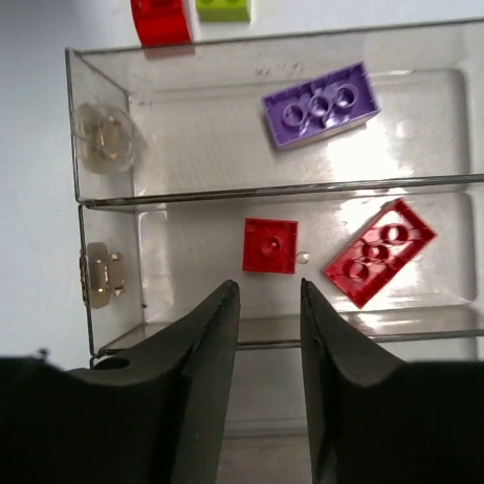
Operator: Ranking the objects by how close they appear to the image's bottom edge, closest first, does the purple lego at x=308, y=112 rank above the green brick at x=234, y=7? Answer in JSON.
Robot: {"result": "yes"}
Operator: In a horizontally flipped copy of this photo, is the purple lego at x=308, y=112 to the left or right of the green brick at x=234, y=7? Answer in JSON.
Robot: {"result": "left"}
Operator: If a strip of tape covers one side edge of the picture far enough to hide the green brick at x=234, y=7 but not the purple lego at x=308, y=112, which edge is it on: right or left? Answer in JSON.
Robot: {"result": "left"}
Operator: If you crop this photo a little at a time from the bottom edge, which of the green brick at x=234, y=7 or the purple lego at x=308, y=112 gets cut off first? Answer in JSON.
Robot: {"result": "the purple lego"}
